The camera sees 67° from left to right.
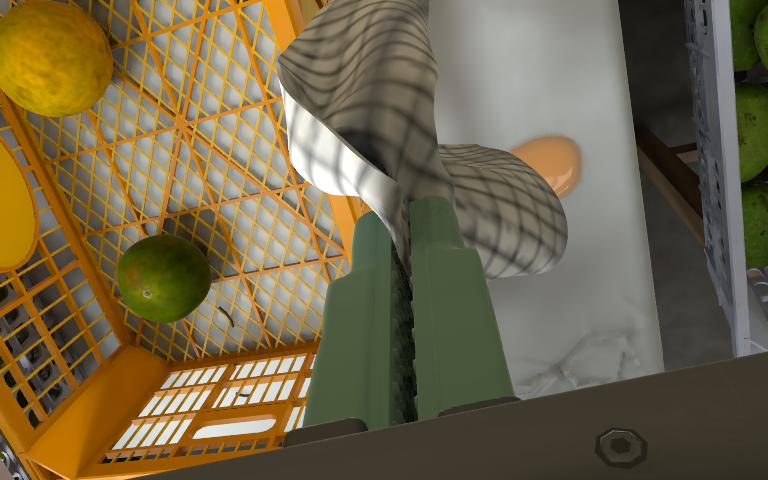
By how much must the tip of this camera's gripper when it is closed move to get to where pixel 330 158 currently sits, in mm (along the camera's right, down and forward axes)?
(-19, -17, -23)

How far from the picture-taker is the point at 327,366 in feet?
0.33

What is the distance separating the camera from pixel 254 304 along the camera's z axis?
1.513 ft

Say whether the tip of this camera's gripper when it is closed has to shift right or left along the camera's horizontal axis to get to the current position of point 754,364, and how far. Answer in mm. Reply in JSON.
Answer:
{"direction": "right", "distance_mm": 31}

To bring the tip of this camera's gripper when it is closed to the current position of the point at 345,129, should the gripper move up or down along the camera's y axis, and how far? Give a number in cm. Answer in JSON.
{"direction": "up", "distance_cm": 2.5}

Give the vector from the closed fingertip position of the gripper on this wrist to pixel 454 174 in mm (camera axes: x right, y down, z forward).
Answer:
(16, -21, 39)

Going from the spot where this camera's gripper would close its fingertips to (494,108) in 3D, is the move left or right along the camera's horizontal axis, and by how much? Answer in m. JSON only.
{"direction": "right", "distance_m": 0.064}

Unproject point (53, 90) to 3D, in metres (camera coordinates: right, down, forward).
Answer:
(-0.203, -0.092, 0.354)

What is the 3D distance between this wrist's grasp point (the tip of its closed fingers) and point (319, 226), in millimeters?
282

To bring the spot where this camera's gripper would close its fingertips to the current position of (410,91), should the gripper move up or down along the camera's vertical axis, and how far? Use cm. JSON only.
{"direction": "up", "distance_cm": 3.6}

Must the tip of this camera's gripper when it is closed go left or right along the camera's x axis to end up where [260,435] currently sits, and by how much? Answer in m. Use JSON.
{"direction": "left", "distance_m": 0.089}

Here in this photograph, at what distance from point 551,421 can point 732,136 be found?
1.473ft

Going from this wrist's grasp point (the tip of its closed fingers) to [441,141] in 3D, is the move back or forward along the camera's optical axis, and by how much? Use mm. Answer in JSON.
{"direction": "forward", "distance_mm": 235}

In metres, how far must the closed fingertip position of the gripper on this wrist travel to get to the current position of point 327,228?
0.28

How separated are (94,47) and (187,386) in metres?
0.26

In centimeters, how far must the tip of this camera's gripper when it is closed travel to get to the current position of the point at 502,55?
24.5

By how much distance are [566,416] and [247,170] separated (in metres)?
0.38

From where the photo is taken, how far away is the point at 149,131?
423 millimetres

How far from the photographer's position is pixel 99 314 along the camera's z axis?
501 mm

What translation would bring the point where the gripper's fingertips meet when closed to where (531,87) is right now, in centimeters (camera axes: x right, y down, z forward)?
(8.6, -9.5, 21.1)
